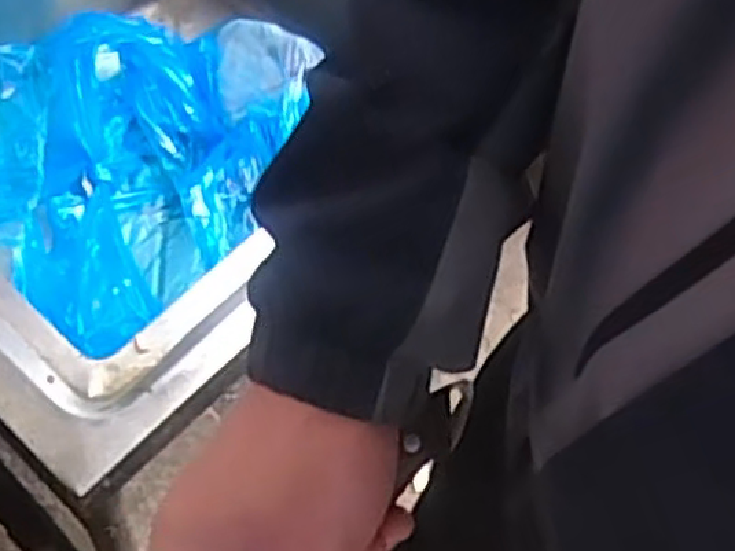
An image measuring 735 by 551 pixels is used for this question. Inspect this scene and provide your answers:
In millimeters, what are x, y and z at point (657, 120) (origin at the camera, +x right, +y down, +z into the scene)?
(82, -44, 272)

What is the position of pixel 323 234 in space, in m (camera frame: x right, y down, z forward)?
(-0.015, -0.014, 0.310)

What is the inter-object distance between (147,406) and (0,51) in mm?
521

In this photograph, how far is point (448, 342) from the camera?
321 millimetres

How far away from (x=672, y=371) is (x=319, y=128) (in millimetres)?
137

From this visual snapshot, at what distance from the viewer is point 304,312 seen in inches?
12.07

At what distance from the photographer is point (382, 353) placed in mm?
311

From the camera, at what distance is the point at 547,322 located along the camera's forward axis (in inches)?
14.06

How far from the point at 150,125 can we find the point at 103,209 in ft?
0.509

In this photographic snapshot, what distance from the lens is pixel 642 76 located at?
0.271m

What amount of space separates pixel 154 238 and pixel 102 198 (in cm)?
7.3

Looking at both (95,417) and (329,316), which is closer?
(329,316)

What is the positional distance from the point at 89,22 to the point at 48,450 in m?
0.538

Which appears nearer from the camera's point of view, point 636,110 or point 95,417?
point 636,110

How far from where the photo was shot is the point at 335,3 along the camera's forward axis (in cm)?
129.1

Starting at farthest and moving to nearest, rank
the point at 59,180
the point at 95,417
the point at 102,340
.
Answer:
the point at 59,180
the point at 102,340
the point at 95,417

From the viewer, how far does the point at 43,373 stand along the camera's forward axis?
0.668 metres

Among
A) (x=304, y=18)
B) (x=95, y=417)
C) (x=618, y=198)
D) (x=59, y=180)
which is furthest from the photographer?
(x=304, y=18)

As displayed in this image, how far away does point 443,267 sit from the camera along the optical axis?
31.1 cm

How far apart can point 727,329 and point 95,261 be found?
2.338 feet

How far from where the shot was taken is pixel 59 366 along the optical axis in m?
0.673

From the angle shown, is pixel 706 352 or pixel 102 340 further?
pixel 102 340

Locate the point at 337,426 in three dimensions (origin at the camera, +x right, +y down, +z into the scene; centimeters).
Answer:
(-1.0, 5.1, 31.4)
